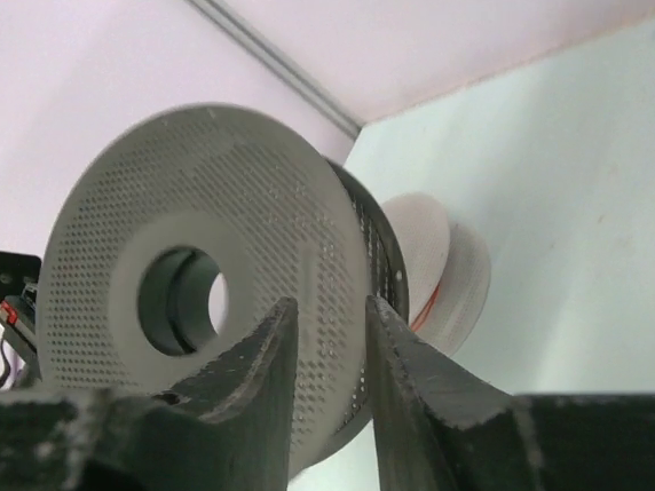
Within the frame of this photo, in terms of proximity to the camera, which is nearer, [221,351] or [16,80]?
[221,351]

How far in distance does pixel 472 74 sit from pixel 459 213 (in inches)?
10.37

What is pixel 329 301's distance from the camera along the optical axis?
0.20m

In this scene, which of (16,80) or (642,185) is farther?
(16,80)

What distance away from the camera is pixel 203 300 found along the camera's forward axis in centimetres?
27.0

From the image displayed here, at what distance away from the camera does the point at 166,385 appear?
0.23 metres

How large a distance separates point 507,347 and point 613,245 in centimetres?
12.0

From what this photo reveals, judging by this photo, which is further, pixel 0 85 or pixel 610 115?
pixel 0 85

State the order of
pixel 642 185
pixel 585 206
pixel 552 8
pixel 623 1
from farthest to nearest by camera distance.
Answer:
pixel 552 8
pixel 623 1
pixel 585 206
pixel 642 185

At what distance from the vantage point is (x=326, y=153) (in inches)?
37.95

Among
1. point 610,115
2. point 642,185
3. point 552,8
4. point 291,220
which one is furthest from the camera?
point 552,8

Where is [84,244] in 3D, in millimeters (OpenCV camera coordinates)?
(-132, -1, 269)

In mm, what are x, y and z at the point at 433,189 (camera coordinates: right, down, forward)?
(138, -73, 641)

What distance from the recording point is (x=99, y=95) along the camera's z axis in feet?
2.47

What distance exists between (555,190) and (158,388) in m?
0.41

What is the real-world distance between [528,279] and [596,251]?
2.44 inches

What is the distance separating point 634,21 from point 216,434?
636 millimetres

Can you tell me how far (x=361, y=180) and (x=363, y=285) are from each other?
0.63 meters

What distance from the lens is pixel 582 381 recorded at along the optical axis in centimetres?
35.6

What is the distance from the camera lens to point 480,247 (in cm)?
51.4

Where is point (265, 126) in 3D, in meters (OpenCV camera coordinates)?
(-0.029, -0.055, 0.229)

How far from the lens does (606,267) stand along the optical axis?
15.37 inches

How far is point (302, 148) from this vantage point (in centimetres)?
21.9
